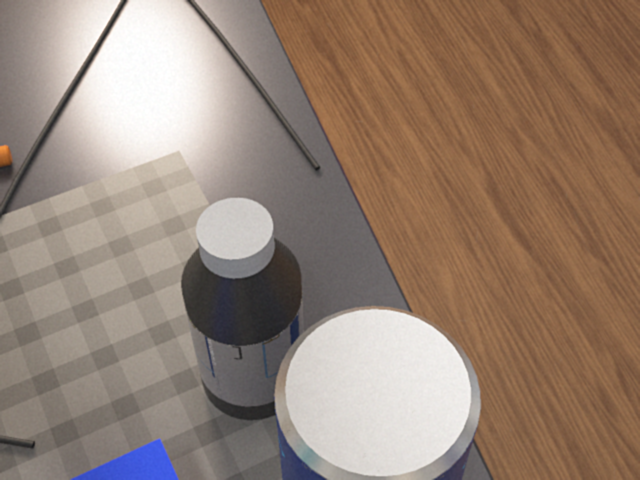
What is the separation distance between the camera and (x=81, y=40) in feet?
2.005

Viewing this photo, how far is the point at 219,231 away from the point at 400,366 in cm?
8.8

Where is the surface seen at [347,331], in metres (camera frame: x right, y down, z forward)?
(0.010, 0.034, 0.356)

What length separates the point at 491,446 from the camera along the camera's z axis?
1140 millimetres

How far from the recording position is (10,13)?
62.7 cm

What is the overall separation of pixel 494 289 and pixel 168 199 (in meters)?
0.806

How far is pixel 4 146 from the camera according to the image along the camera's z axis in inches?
21.41

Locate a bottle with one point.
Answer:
[241,306]

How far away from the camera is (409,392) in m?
0.341

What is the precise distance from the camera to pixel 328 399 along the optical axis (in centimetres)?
34.0

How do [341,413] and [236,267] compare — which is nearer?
[341,413]

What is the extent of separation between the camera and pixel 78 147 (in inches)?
21.96

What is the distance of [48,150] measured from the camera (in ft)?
1.826

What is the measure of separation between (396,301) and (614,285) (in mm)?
855

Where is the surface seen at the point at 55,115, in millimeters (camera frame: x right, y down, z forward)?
(-157, -74, 568)

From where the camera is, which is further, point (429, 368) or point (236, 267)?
point (236, 267)

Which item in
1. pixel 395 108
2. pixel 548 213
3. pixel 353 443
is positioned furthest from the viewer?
pixel 395 108
